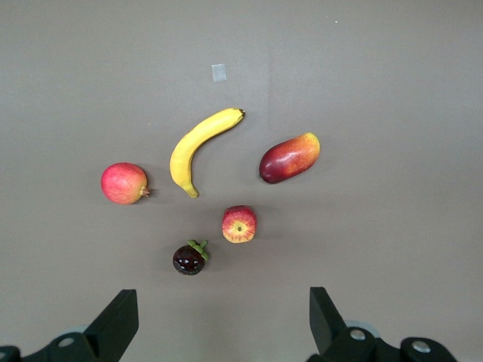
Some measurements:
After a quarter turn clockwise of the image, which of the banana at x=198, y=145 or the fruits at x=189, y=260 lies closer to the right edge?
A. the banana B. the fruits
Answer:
A
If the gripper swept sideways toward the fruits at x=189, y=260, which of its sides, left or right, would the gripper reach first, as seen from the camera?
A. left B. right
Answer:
B
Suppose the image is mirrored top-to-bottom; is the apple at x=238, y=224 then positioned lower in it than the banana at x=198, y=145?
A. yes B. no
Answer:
B
